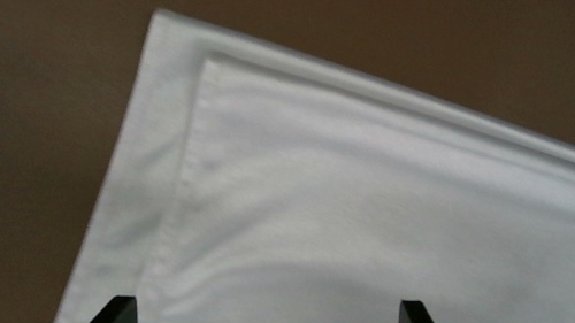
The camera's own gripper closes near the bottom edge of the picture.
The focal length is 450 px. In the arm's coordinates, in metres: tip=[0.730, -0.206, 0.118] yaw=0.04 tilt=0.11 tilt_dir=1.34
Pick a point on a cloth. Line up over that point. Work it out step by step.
Cloth: at (385, 216)
Spot straight below the gripper: (275, 253)
Offset right in the picture ≈ 0.071 m
Offset up in the picture ≈ 0.022 m
Picture right, in the arm's axes = (cos(yaw), sin(yaw)) = (cos(0.04), sin(0.04)) = (0.999, 0.040)
Picture up, in the arm's axes = (-sin(yaw), cos(yaw)) = (-0.040, 0.999)
Move = offset right × picture right + offset up × picture up = 0.071 × (0.999, 0.040) + 0.022 × (-0.040, 0.999) = (0.070, 0.025) m
Target = tip + move = (0.730, -0.206) + (0.070, 0.025) = (0.800, -0.181) m
Distance to move = √(0.070² + 0.025²) = 0.074 m
Lined up already (within 0.02 m)? 0.074 ≥ 0.02, so no
